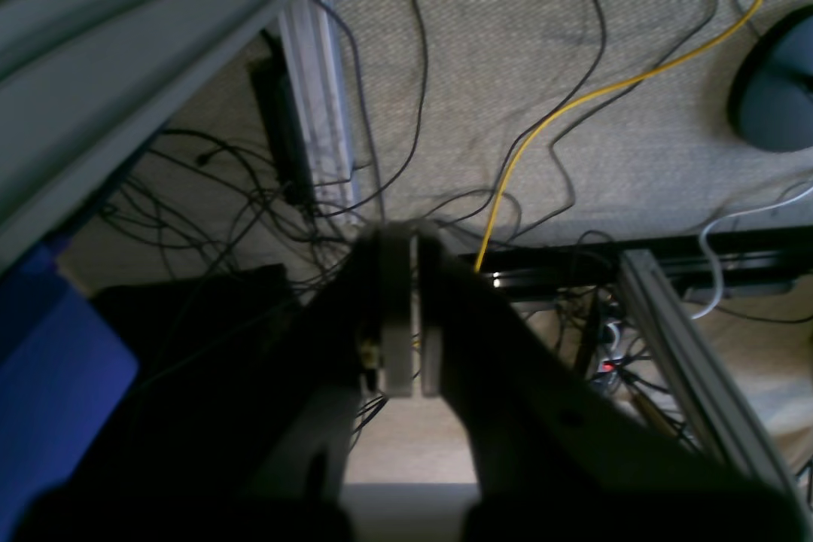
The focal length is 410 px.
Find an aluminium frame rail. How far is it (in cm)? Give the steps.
Location: (688, 361)
Edges: (674, 395), (722, 365)
Size in pixels = √((722 - 674)² + (395 - 365)²) = 57 px
Physical size ≈ 7.8 cm
Distance = focal length × physical size / size in pixels = 410 × 7.8 / 57 = 56.1 cm
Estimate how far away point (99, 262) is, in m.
0.82
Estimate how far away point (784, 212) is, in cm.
73.8
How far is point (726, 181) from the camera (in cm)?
69.8
